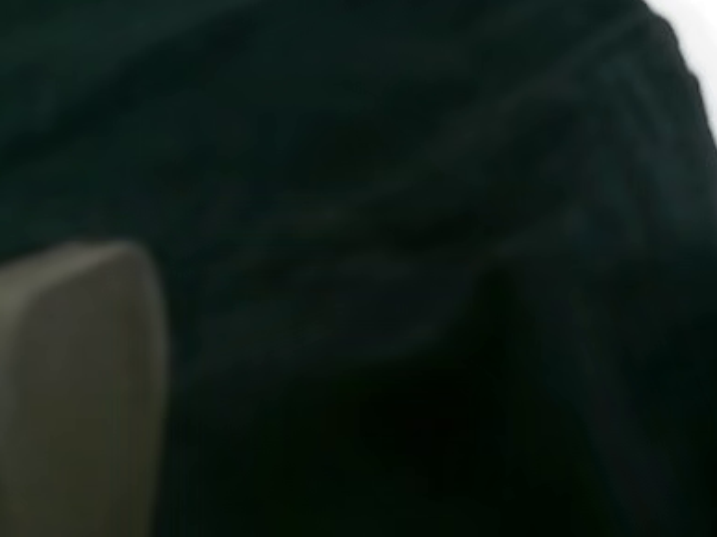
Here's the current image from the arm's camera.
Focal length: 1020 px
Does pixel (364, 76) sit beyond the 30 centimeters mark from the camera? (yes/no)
No.
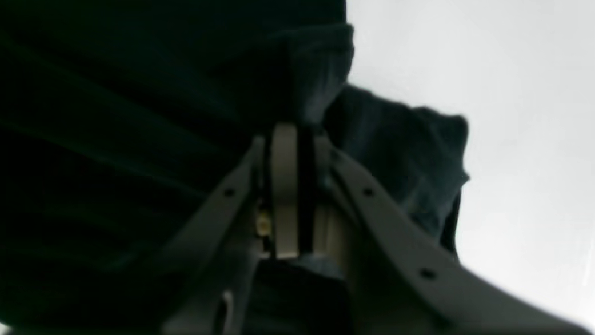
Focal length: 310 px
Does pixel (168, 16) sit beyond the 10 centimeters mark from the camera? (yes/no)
Yes.
